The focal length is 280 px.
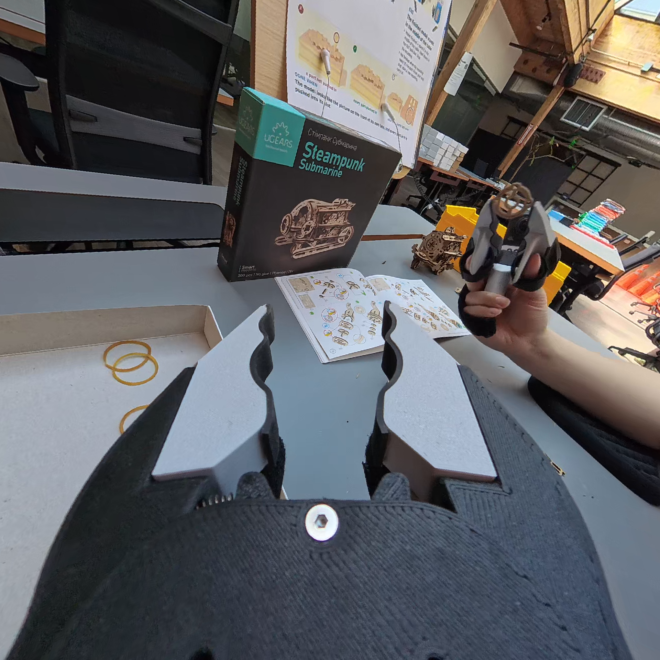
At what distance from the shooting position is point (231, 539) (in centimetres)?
4.8

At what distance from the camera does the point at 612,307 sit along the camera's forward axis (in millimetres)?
4734

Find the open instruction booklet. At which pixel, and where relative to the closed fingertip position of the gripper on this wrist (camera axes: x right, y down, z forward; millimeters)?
(371, 307), offset (55, -15, 206)

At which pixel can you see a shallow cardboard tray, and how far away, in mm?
(53,375), 181 mm

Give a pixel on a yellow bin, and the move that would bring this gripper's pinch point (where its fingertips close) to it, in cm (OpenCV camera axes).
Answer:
[460,221], offset (28.6, -22.2, 45.2)

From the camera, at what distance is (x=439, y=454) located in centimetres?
6.5

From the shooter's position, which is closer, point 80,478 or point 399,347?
point 399,347

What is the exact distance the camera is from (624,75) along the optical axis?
4936 mm

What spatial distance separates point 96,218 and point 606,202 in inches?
284.29

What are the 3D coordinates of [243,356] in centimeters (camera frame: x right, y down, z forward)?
(-3.0, 0.9, 9.7)

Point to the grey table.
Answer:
(321, 410)

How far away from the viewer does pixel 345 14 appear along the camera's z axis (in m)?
0.319

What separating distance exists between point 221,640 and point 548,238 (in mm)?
352

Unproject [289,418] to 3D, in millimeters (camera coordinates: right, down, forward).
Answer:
(-33, 72, 225)

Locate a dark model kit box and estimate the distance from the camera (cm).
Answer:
(303, 207), 29.8 cm

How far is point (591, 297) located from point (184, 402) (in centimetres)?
337.5

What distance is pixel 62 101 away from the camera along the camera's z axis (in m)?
0.750

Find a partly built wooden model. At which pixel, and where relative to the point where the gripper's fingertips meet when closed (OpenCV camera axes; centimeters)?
[436, 249], offset (20.4, -14.0, 37.4)

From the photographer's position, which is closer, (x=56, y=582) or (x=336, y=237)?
(x=56, y=582)

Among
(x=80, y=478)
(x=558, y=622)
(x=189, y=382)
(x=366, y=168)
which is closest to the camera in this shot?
(x=558, y=622)

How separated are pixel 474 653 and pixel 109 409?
0.708 ft

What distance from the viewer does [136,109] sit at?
0.890 metres

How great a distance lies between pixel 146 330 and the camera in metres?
0.220
